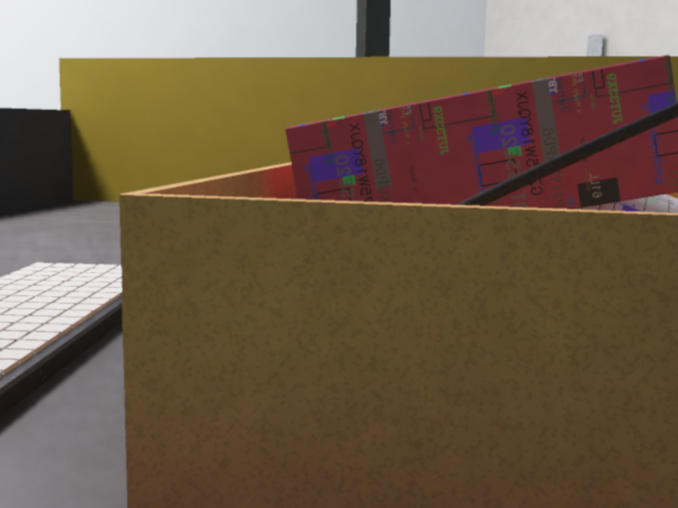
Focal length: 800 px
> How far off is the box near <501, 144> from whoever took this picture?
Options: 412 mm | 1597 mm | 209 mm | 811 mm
412 mm
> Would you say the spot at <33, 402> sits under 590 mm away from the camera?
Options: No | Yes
Yes
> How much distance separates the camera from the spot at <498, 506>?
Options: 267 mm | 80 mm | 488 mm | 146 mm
267 mm
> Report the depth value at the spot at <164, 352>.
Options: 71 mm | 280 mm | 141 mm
280 mm
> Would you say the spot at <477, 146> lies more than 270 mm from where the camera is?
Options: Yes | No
Yes
